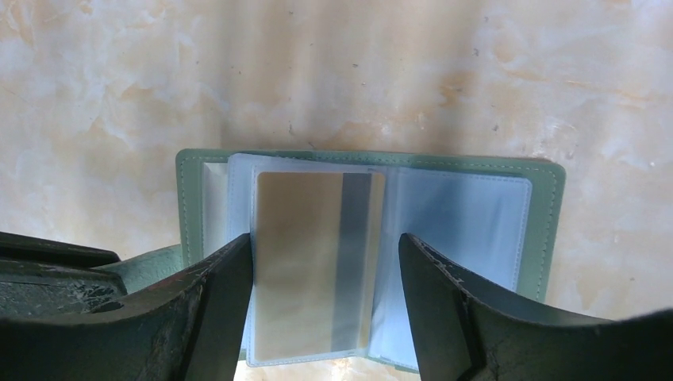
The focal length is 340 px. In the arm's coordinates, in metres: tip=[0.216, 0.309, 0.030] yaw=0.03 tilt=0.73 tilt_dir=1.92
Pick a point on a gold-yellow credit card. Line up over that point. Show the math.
Gold-yellow credit card: at (306, 262)
Spot straight below the gripper: (327, 240)
Gap right in the picture ≈ -0.006 m
Gap up in the picture ≈ -0.008 m
Picture right, in the arm's axes = (cos(yaw), sin(yaw)) = (cos(0.03), sin(0.03)) = (1.000, 0.030)
Picture up, in the arm's axes = (-sin(yaw), cos(yaw)) = (-0.030, 1.000)
Move = gap right × picture right + gap up × picture up = -0.006 × (1.000, 0.030) + (-0.008) × (-0.030, 1.000) = (-0.006, -0.008) m
New position = tip + move = (0.216, 0.309) + (-0.006, -0.008) = (0.210, 0.301) m
Distance to move = √((-0.006)² + (-0.008)²) = 0.010 m
Lined up before moving (within 0.02 m)? 0.010 < 0.02, so yes
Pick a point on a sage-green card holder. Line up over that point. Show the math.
Sage-green card holder: at (551, 238)
Spot straight below the gripper: (327, 240)
Gap right in the picture ≈ 0.091 m
Gap up in the picture ≈ 0.003 m
Picture right, in the arm's axes = (cos(yaw), sin(yaw)) = (cos(0.03), sin(0.03)) = (1.000, 0.030)
Picture up, in the arm's axes = (-sin(yaw), cos(yaw)) = (-0.030, 1.000)
Move = gap right × picture right + gap up × picture up = 0.091 × (1.000, 0.030) + 0.003 × (-0.030, 1.000) = (0.091, 0.006) m
New position = tip + move = (0.216, 0.309) + (0.091, 0.006) = (0.307, 0.315) m
Distance to move = √(0.091² + 0.006²) = 0.091 m
Lined up before moving (within 0.02 m)? 0.091 ≥ 0.02, so no
